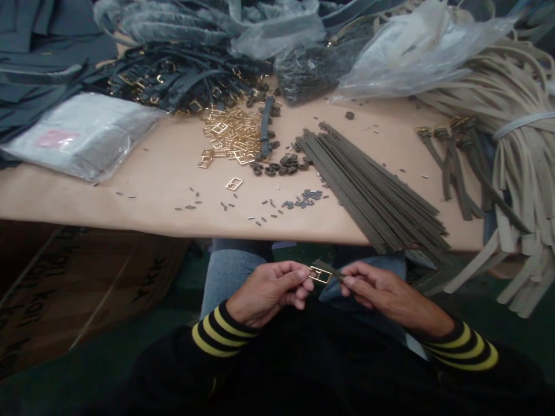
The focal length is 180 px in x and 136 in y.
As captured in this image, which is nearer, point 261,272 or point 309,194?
point 261,272

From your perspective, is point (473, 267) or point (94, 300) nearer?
point (473, 267)

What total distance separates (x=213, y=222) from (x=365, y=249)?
258 mm

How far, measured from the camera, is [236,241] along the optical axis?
0.323 m

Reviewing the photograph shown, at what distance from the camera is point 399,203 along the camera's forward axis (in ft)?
0.915

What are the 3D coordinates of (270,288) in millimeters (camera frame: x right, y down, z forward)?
(-8, 119, 201)

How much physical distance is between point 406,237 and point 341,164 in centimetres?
18.7

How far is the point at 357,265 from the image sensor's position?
23.5 centimetres

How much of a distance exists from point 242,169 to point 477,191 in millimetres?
412

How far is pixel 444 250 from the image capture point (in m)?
0.245

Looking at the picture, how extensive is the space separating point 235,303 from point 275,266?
6.9 centimetres

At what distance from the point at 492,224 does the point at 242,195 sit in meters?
0.400

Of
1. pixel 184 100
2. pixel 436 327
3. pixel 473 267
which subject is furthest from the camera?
pixel 184 100

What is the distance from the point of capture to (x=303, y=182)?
0.317m

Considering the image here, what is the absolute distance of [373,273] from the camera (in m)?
0.217

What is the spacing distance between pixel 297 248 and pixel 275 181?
30.58 inches

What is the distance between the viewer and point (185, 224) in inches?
11.34

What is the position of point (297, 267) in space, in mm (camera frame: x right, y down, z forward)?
(27, 106, 245)

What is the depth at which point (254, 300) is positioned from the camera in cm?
19.2

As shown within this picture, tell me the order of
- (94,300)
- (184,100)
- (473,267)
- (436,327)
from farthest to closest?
(94,300) > (184,100) > (473,267) > (436,327)

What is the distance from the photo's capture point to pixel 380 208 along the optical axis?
279 millimetres

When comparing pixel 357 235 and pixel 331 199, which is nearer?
pixel 357 235

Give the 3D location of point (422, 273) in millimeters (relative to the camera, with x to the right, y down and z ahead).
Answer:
(592, 357, 705)
